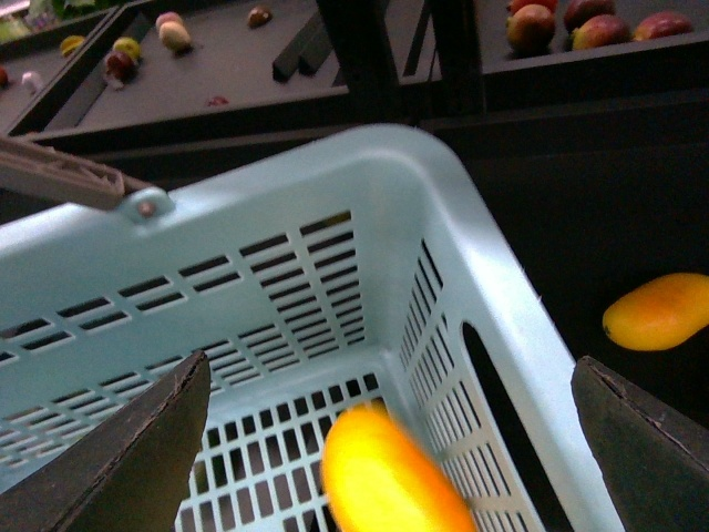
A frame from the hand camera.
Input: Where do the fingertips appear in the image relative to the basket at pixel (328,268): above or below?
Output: Below
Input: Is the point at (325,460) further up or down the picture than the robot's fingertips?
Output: Down
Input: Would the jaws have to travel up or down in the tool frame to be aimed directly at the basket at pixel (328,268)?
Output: Down
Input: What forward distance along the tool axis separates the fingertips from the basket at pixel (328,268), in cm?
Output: 13.5cm
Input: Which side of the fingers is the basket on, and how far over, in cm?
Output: Left: 2.3cm
